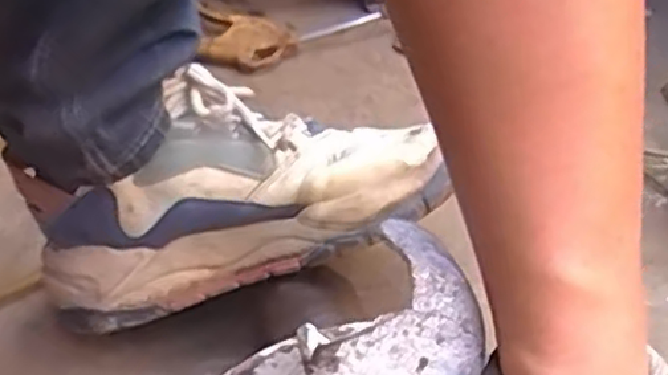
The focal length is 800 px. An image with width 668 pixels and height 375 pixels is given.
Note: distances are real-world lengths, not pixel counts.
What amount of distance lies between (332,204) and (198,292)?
0.102m

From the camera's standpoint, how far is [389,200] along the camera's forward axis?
1.462ft

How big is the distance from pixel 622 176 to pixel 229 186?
0.939 feet

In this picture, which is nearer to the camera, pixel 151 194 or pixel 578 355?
pixel 578 355

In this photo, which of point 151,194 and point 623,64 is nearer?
point 623,64

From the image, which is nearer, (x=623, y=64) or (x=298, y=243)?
(x=623, y=64)

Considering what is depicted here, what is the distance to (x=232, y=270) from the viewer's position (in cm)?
48.7

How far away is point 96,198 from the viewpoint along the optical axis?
470mm

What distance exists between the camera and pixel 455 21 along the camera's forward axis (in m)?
0.213

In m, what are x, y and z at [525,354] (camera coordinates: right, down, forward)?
(0.054, 0.048, 0.221)

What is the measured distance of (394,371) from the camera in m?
0.240

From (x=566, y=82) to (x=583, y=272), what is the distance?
0.172 ft

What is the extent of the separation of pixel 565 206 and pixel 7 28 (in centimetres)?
30.4

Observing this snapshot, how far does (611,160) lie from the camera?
21.4 centimetres

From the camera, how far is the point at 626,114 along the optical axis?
213 mm

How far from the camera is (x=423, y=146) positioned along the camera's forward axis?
0.450 meters

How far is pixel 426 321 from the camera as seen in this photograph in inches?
9.27

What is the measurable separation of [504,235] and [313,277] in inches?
10.09

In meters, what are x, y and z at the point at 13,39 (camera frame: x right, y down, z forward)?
(-0.147, -0.068, 0.419)

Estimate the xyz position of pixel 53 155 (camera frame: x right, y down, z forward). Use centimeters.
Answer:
(-13.6, -1.5, 43.4)

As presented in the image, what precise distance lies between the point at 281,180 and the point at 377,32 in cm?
31.9
